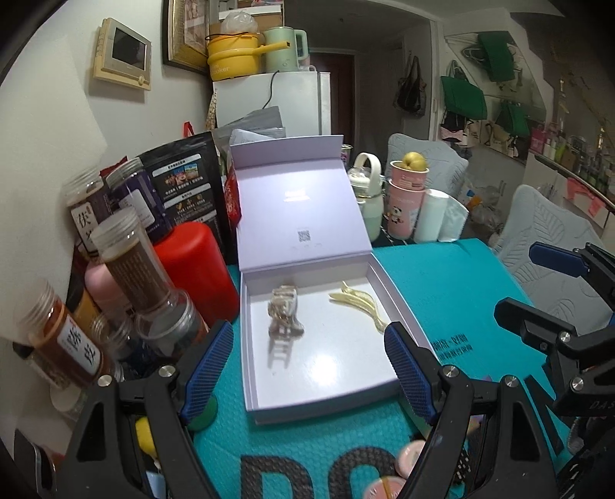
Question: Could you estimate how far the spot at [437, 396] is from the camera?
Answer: ~0.061 m.

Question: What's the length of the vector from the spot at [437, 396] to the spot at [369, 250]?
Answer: ~0.344 m.

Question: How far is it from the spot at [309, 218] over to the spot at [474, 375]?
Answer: ~0.374 m.

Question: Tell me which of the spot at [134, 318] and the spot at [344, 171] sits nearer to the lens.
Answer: The spot at [134, 318].

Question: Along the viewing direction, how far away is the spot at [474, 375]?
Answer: ~0.248 m.

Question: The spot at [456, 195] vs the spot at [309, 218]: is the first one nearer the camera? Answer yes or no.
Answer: No.

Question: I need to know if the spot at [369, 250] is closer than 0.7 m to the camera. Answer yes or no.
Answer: Yes.

